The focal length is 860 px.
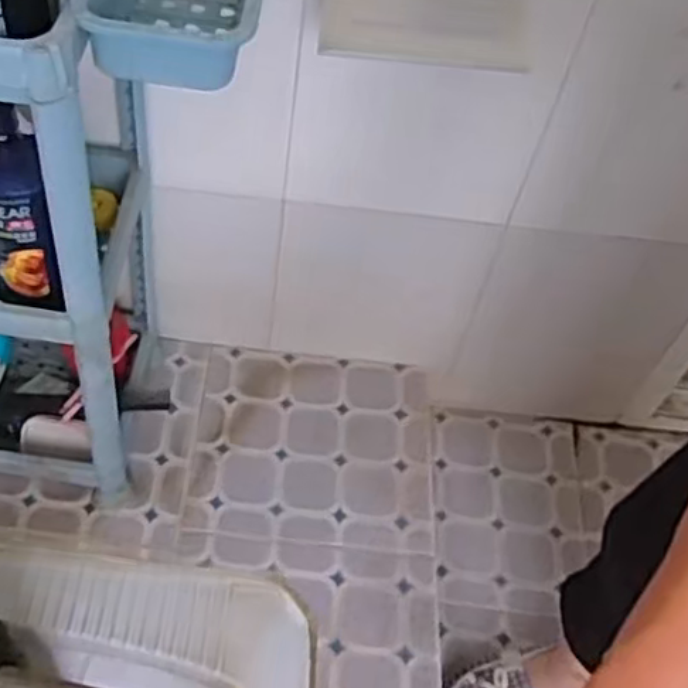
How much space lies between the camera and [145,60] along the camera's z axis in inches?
22.09

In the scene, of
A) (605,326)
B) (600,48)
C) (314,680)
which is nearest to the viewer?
(600,48)

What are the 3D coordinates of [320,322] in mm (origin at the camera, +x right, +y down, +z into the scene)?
(-37, -34, 1162)

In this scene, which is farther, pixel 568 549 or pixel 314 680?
pixel 568 549

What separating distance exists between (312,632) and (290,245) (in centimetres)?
43.9

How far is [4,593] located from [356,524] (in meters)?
0.417

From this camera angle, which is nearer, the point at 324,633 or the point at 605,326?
the point at 324,633

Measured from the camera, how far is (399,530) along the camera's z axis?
107.7 cm

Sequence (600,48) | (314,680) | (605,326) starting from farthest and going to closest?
1. (605,326)
2. (314,680)
3. (600,48)

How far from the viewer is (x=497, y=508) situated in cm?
122.8

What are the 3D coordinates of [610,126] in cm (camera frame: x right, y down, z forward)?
(26.2, -22.2, 88.7)

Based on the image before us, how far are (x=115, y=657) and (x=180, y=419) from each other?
292mm

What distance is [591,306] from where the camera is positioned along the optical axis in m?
1.098

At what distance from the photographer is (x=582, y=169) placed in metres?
0.929

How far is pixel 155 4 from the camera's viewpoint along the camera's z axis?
2.120 feet

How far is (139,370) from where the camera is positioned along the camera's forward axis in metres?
1.130

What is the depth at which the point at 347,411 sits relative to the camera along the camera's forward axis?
1.161 meters

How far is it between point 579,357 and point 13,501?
2.460ft

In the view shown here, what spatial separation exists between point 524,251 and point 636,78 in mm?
245

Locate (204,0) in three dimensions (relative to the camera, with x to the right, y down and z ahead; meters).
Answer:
(-0.113, -0.276, 0.657)

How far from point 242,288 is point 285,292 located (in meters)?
0.055

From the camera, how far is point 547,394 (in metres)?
1.268
